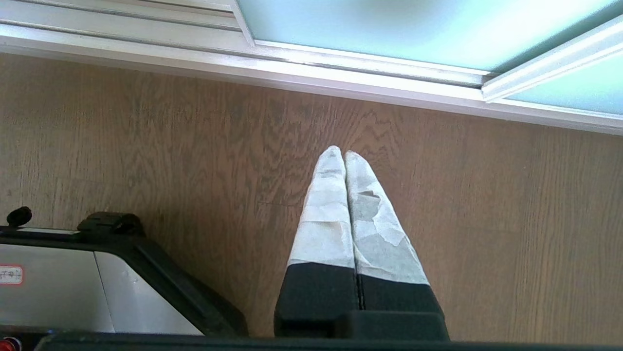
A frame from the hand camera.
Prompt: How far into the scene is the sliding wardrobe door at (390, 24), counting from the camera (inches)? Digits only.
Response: 16

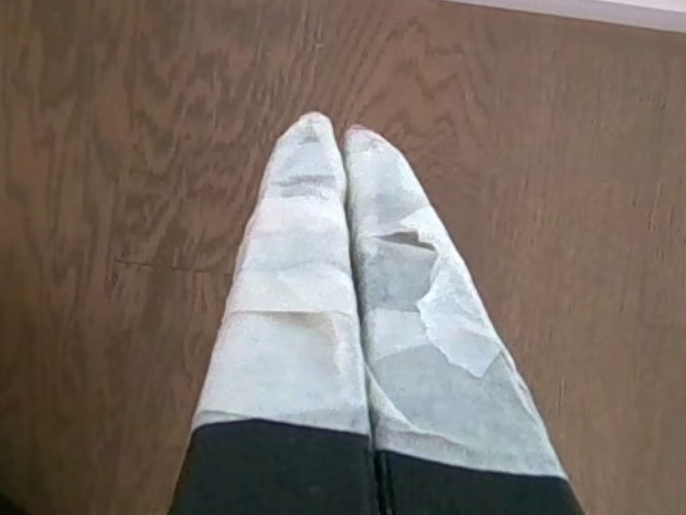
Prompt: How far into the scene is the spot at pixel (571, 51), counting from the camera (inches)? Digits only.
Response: 24

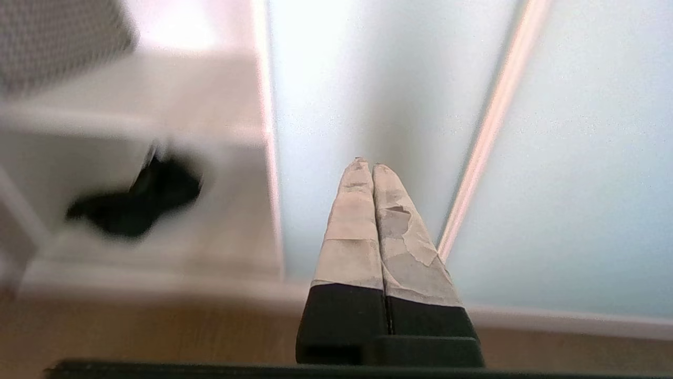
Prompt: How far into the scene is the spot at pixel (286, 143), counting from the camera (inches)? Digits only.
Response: 27

